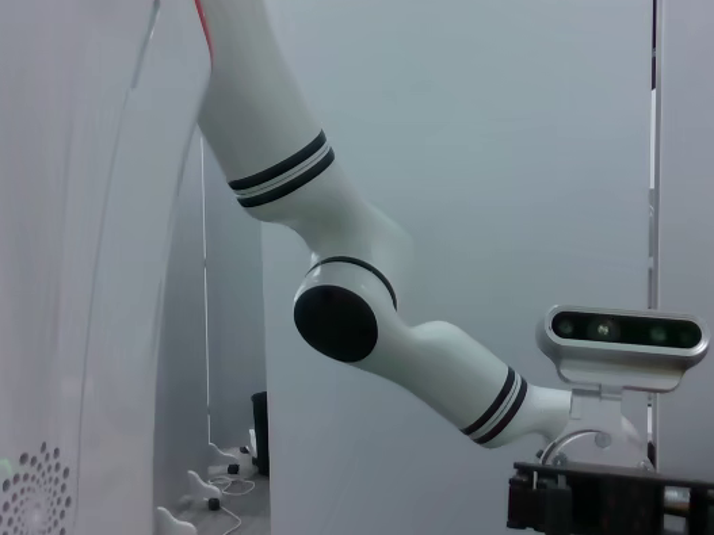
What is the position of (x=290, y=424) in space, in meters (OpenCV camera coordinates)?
(-0.067, 0.159, 0.837)

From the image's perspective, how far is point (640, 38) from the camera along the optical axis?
706mm

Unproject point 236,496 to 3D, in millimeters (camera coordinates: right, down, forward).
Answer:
(-381, 727, 2637)

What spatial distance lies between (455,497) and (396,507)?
0.201ft

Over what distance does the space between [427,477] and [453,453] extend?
1.43 inches

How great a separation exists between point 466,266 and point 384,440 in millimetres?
191

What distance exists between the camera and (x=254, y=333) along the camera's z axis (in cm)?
279.9

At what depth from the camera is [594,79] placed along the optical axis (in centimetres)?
72.3

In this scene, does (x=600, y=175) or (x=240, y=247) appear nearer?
(x=600, y=175)

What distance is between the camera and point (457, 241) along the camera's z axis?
0.775 meters

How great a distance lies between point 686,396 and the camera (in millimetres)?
720

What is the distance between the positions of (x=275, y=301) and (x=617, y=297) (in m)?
0.332

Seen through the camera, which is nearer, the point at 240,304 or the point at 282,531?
the point at 282,531

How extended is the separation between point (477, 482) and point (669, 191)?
0.323 metres

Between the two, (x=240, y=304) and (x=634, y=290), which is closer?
(x=634, y=290)

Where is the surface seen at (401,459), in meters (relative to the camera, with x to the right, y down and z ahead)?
(0.044, 0.188, 0.803)

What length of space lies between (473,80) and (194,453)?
2.247 metres

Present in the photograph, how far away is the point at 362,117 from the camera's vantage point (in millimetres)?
796

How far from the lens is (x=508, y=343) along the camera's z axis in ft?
2.518

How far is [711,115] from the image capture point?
2.272 feet

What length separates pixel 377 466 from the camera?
0.811 meters
